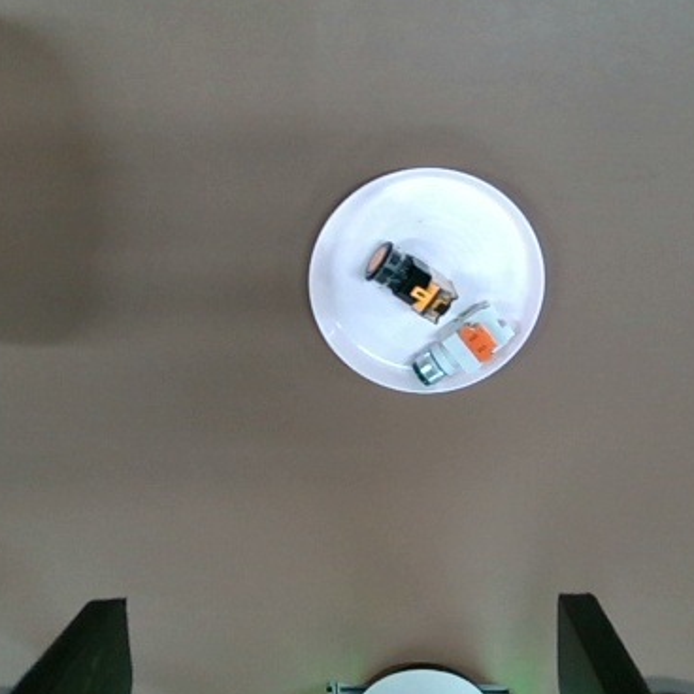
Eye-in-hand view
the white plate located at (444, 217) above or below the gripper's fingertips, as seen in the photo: above
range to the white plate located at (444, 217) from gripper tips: 0.43 m
